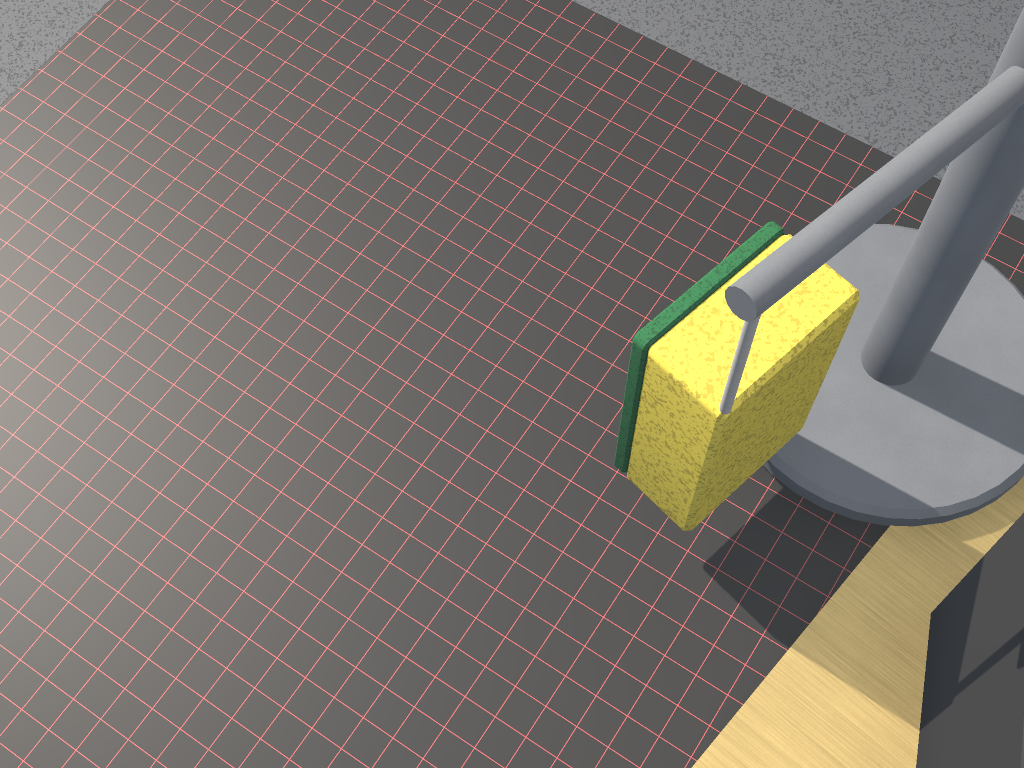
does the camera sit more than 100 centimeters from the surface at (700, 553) No
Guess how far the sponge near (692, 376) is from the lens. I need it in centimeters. 39.7 centimeters
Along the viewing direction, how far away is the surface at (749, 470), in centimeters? 47.9 centimeters
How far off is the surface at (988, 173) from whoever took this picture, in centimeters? 40.8 centimeters
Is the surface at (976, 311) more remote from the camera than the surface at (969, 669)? Yes
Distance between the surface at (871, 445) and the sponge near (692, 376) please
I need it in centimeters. 15.8 centimeters
